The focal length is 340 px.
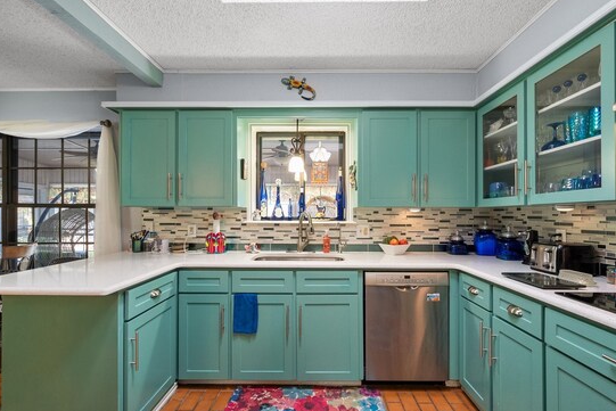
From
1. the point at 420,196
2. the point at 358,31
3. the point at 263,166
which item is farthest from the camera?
the point at 263,166

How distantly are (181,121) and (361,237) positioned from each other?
1.86m

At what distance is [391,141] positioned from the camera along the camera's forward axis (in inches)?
112

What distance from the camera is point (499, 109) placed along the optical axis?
2.54 meters

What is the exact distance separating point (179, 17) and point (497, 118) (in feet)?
7.73

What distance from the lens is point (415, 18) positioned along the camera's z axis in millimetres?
2189

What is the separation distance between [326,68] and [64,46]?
6.46 ft

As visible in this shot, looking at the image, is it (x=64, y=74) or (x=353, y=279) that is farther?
(x=64, y=74)

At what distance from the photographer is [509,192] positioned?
7.78ft

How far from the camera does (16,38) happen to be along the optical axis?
2.46 meters

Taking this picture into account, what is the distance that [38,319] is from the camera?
1763 mm

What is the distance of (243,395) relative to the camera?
7.77ft

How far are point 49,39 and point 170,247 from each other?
1.78 meters

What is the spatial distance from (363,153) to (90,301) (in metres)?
2.14

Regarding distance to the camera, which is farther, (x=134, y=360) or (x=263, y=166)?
(x=263, y=166)

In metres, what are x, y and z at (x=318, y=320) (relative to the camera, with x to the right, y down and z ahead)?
(0.08, 0.84, 2.46)

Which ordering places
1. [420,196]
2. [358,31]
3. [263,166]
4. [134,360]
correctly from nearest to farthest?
[134,360] < [358,31] < [420,196] < [263,166]

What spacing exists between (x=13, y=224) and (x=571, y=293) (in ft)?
15.0

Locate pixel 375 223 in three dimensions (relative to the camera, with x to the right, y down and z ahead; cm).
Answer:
(63, 17, 313)

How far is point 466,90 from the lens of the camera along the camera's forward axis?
2.93 meters

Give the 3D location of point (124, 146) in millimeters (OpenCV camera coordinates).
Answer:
(-1528, -491, 2892)

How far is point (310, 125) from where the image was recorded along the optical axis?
10.7 feet
